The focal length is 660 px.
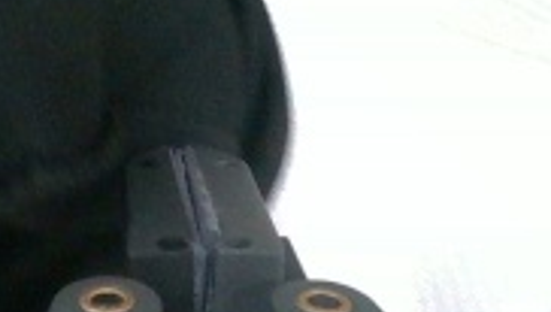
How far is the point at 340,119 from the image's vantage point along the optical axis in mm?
239

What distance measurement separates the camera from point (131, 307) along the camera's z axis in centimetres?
7.3

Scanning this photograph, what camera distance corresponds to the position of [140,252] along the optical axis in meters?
0.086

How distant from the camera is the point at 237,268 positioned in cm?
8.7

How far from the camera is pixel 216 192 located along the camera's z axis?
0.105 meters

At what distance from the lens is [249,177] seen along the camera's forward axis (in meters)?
0.114

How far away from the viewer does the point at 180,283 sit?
3.39 inches
